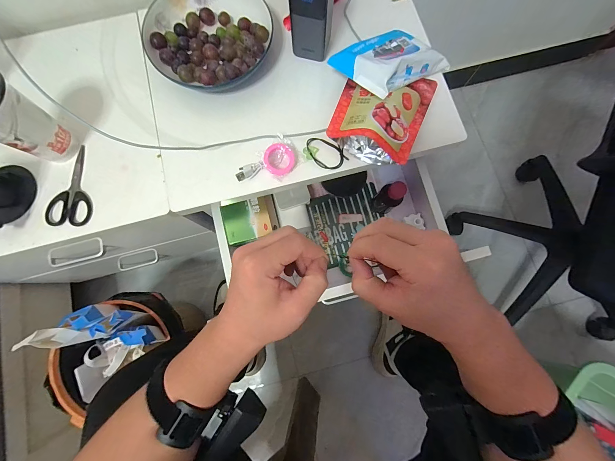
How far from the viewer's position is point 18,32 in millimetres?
445

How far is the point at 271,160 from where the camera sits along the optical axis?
15.83 inches

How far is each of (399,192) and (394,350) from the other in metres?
0.456

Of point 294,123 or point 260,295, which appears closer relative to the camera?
point 260,295

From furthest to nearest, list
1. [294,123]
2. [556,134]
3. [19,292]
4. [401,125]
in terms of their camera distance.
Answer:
[556,134] > [19,292] > [294,123] > [401,125]

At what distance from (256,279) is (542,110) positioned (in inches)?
47.68

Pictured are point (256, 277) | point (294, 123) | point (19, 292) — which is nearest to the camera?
point (256, 277)

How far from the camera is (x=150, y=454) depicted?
224 mm

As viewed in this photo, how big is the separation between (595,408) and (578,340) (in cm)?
17.2

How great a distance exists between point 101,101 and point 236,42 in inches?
9.50

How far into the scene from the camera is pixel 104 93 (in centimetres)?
43.7

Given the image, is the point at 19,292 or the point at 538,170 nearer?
the point at 19,292

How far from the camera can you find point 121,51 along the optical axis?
0.451 metres

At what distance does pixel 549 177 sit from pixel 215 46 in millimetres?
942

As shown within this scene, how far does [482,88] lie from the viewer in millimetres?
958

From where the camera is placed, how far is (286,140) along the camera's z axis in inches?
16.00

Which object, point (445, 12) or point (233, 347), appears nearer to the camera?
point (233, 347)

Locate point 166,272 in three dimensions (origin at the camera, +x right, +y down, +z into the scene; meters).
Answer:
(-0.448, 0.133, 0.845)

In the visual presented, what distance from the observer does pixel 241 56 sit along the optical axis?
1.358 feet

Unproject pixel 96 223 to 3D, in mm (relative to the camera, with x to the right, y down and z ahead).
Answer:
(-314, -10, 397)

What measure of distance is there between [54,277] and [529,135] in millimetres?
1528

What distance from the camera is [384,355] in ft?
2.407

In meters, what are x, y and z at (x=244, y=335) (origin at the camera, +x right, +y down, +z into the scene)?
(-0.055, 0.091, 0.230)
